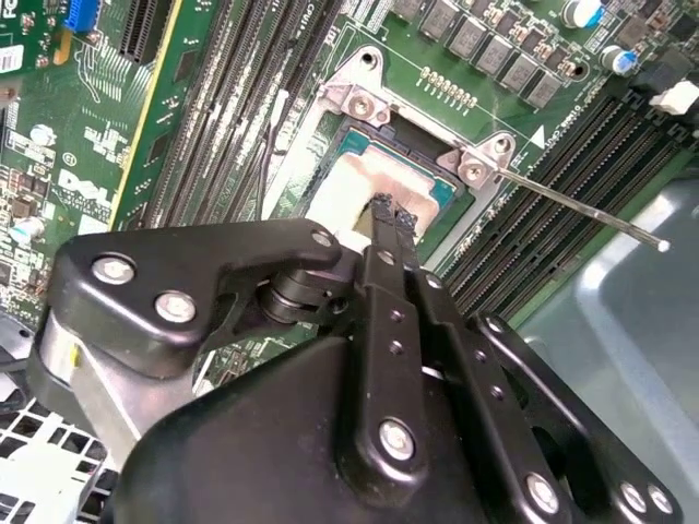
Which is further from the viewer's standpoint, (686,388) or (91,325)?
(686,388)

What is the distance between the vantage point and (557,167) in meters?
0.153

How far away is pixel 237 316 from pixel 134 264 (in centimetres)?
3.3

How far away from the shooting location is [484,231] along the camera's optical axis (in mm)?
175

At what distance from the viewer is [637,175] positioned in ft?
0.509

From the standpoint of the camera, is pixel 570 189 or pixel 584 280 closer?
pixel 570 189

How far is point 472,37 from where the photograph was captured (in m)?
0.131

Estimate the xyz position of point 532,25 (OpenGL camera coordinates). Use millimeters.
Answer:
(58, 73, -134)

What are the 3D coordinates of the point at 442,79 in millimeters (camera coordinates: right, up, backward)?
(32, 60, -144)

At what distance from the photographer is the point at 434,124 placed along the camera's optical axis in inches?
5.74

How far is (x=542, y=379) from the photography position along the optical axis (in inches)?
4.15

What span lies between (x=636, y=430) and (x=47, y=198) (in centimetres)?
23.0

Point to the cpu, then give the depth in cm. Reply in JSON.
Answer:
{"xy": [347, 186], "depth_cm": 15.8}

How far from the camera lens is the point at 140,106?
15.4cm

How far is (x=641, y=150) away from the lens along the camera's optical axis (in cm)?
15.1

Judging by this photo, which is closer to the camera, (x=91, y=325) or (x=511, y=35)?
(x=91, y=325)

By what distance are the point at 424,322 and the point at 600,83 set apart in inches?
4.09

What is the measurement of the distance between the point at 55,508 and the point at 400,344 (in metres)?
0.236
